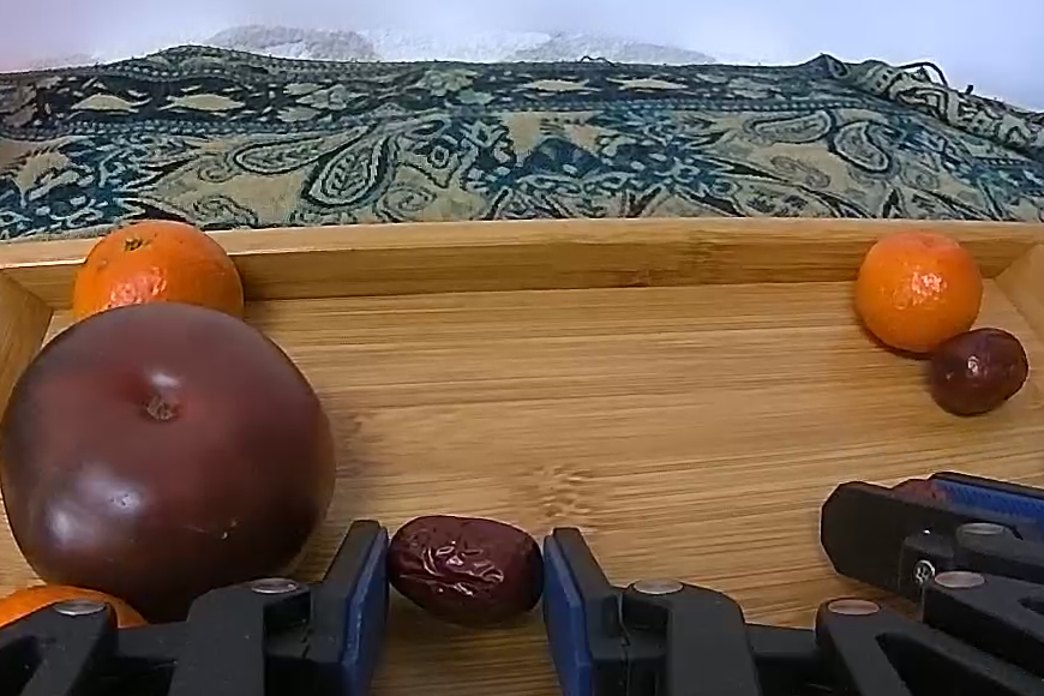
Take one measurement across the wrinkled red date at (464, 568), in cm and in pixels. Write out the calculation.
True size ≈ 1.8 cm
Edges: (460, 621), (469, 519)
Size in pixels = √((469 - 460)² + (621 - 519)²) = 102 px
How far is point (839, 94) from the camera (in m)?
0.430
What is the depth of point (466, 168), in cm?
32.8
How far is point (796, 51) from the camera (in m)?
0.522
